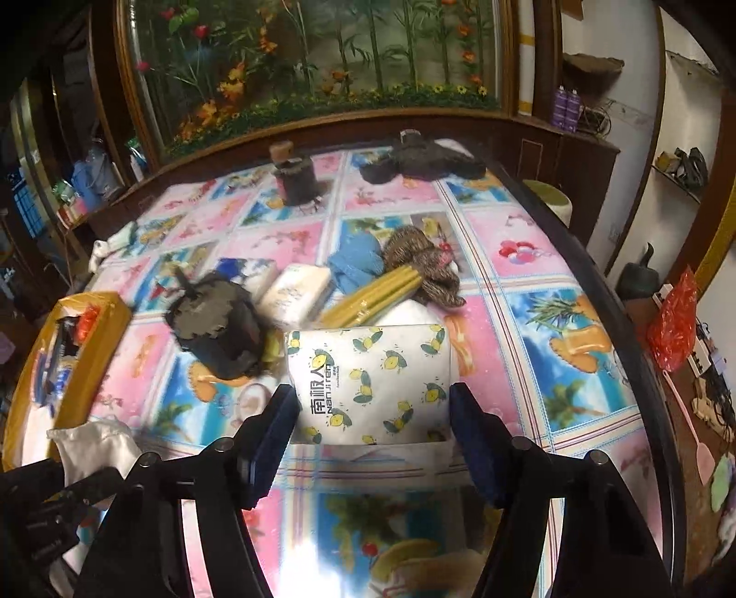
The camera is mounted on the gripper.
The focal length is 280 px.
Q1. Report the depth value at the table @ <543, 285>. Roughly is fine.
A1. Depth: 0.23 m.

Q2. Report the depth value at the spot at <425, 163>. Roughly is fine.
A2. Depth: 0.37 m.

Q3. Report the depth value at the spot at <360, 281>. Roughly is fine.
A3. Depth: 0.21 m.

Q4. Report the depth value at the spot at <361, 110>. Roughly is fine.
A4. Depth: 0.99 m.

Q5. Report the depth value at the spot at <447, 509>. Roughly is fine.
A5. Depth: 0.13 m.

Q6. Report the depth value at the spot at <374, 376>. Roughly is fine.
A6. Depth: 0.11 m.

